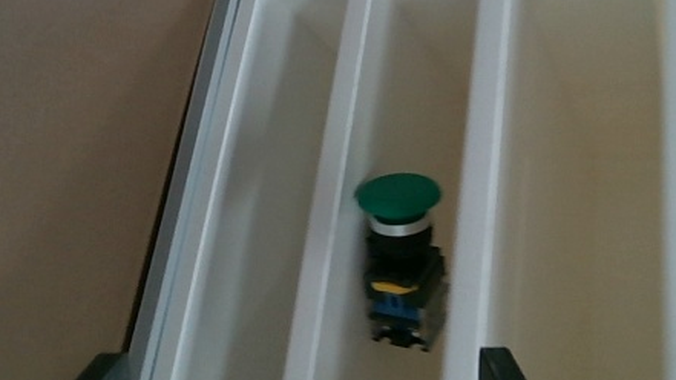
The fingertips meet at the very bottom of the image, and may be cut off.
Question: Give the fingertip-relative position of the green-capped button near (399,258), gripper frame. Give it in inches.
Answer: 1.3 inches to the right / 0.1 inches up / 3.9 inches forward

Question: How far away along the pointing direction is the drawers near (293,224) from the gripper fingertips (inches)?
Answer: 6.3 inches

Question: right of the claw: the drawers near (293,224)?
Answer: No

